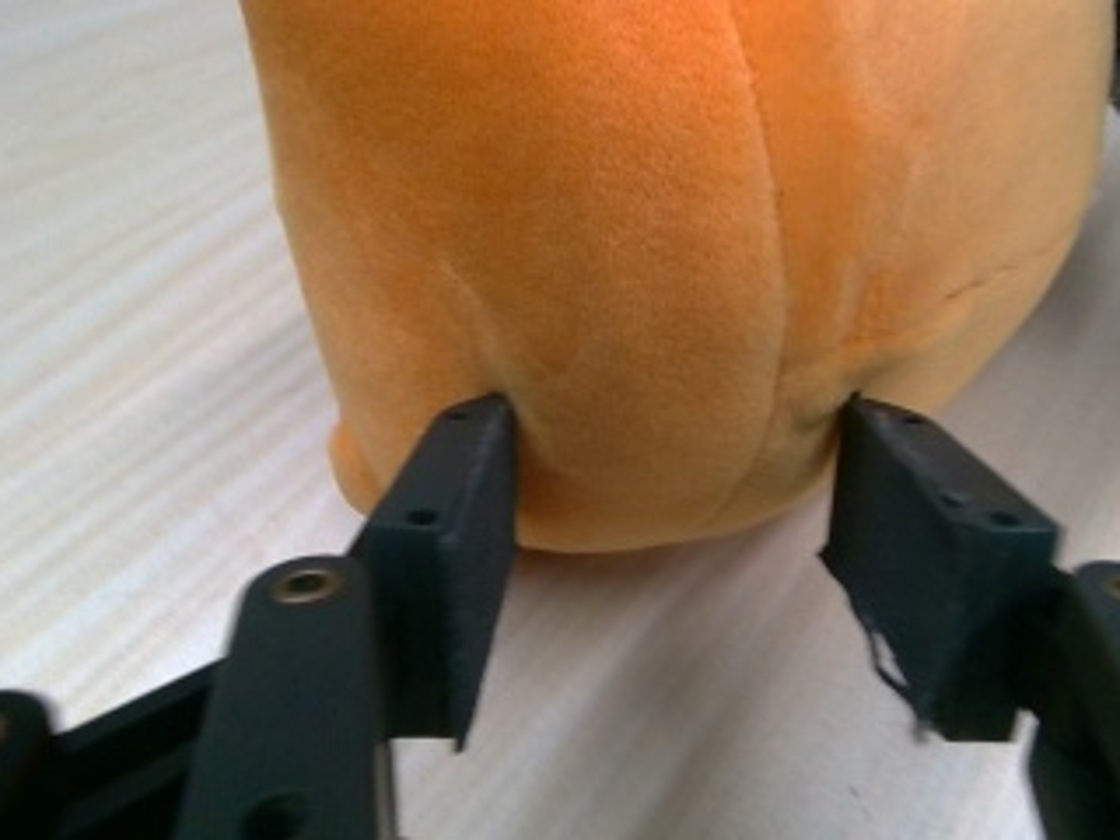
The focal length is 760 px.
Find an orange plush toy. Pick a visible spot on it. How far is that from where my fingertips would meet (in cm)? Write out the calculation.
Where the fingertips would meet: pixel (677, 470), depth ~ 11.4 cm
Orange plush toy: pixel (659, 225), depth ~ 8.9 cm
Forward = object depth - fingertip depth = 8.9 - 11.4 = -2.5 cm
Right of the fingertips ~ -0.4 cm
Down from the fingertips ~ -3.0 cm
Total distance = sqrt(forward**2 + right**2 + down**2) = sqrt((-2.5)**2 + (-0.4)**2 + (-3.0)**2) = 3.9 cm
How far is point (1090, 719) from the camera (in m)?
0.060
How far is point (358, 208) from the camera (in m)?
0.096
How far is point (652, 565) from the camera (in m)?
0.145
